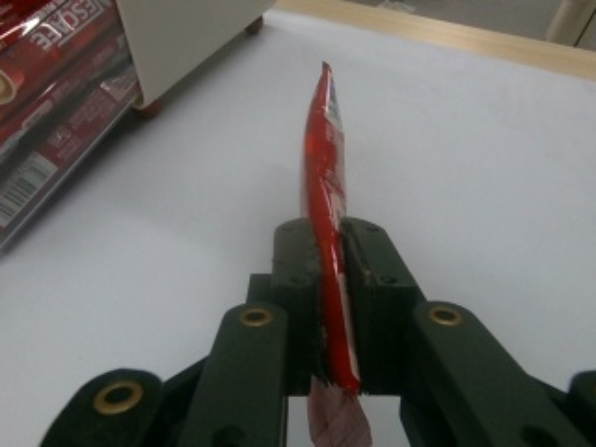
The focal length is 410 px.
Prompt: Tell me the distance between the camera and the spot at x=107, y=278. I need it in centimeters.
Response: 16.6

Prompt: I'd like the distance from the camera to the spot at x=563, y=81. I need it in centimeters.
Response: 28.1

Prompt: How far off is the spot at x=393, y=347 from whoever took this picture? I need it in centimeters.
Response: 7.7

Prompt: distance camera the spot at x=99, y=339
I need it in centimeters.
Response: 15.0

Prompt: Work out how far the spot at x=209, y=334 is from the camera's viewpoint. I need it in centimeters.
Response: 15.3

Prompt: Which object has the greater depth, the spot at x=228, y=200 or the spot at x=365, y=321?
Response: spot at x=228, y=200

